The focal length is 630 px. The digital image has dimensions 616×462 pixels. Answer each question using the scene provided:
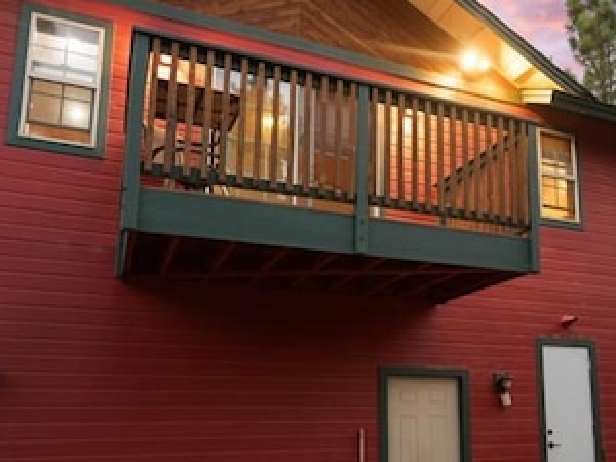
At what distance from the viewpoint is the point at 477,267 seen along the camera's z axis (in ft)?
17.4

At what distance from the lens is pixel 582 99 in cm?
788

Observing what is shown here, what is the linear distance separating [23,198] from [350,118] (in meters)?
2.79

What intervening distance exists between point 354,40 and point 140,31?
3.09 m

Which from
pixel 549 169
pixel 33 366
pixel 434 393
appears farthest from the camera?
pixel 549 169

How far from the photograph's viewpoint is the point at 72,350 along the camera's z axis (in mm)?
5469

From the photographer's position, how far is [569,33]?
58.3 ft

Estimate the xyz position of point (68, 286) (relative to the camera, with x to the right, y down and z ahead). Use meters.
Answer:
(-1.95, 0.49, 5.61)

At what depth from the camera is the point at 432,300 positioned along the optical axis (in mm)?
6605

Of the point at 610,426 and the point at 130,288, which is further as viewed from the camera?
the point at 610,426

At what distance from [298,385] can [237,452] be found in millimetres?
832

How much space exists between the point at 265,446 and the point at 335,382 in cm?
90

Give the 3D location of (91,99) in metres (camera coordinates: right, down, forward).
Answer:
(-1.89, -1.14, 6.24)

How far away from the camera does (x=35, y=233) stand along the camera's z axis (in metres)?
5.67

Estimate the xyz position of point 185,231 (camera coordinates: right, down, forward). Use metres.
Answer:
(-0.82, 0.02, 4.63)

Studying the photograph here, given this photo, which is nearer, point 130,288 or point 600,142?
point 130,288

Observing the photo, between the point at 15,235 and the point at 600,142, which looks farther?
the point at 600,142

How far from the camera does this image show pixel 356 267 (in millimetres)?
5473

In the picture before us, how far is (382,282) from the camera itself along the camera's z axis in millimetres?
6023

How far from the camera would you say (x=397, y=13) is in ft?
25.9

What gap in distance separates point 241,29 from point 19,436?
14.2 ft

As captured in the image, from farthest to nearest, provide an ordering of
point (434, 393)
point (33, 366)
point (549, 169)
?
point (549, 169), point (434, 393), point (33, 366)

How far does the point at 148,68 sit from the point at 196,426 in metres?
2.98
